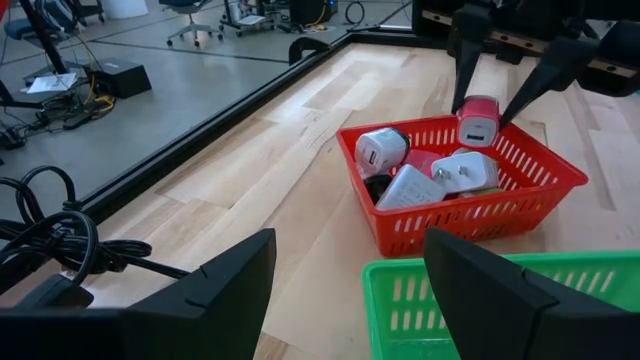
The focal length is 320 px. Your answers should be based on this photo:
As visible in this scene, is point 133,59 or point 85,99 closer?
point 85,99

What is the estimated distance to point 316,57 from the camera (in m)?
0.597

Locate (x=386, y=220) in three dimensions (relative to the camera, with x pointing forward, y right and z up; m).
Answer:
(0.206, 0.041, -0.024)

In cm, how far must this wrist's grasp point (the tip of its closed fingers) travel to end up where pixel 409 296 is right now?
8.8

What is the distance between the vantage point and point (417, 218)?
0.687 ft

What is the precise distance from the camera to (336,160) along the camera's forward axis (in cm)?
35.0

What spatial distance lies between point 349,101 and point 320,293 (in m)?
0.317

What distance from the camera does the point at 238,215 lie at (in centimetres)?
28.6

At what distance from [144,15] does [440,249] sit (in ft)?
19.593

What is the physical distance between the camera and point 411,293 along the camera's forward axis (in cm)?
17.6

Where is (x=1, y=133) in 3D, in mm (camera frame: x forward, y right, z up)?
(2148, -2149, 332)

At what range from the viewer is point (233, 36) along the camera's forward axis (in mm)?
3958

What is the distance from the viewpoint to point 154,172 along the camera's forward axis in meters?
0.329

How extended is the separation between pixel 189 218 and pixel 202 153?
109mm

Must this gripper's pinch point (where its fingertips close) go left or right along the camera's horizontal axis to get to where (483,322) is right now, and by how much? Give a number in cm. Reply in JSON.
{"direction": "right", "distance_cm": 2.7}

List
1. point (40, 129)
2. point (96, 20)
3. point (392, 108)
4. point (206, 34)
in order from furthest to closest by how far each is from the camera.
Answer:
point (96, 20) > point (206, 34) > point (40, 129) > point (392, 108)

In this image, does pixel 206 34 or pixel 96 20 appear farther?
pixel 96 20

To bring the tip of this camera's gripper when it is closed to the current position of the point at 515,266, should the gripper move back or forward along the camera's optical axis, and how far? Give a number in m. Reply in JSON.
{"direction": "back", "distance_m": 0.034}

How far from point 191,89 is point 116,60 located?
2.640 feet

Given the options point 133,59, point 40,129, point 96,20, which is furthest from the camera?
point 96,20

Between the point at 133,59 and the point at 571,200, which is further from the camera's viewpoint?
the point at 133,59

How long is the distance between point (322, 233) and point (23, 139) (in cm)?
272.8

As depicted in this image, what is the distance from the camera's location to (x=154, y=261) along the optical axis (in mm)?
247

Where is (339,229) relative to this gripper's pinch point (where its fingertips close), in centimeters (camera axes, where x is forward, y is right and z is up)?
(16.1, 0.4, -2.0)

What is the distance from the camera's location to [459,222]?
22.5cm

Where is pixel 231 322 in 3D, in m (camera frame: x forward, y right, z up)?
(0.068, -0.019, -0.029)

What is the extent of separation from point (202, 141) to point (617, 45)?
0.390m
